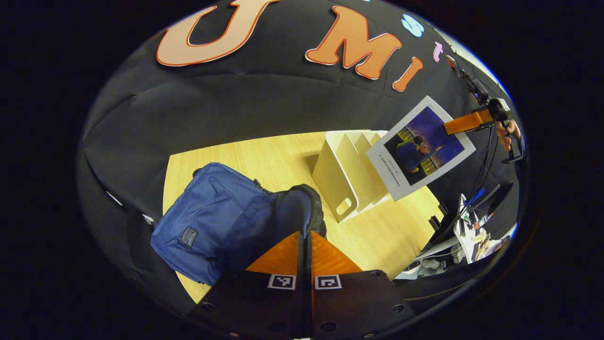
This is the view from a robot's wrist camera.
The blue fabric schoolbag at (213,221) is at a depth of 27.9 cm.
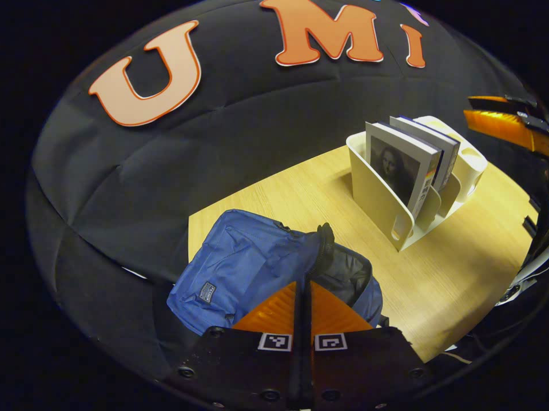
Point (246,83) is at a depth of 34.6 cm.
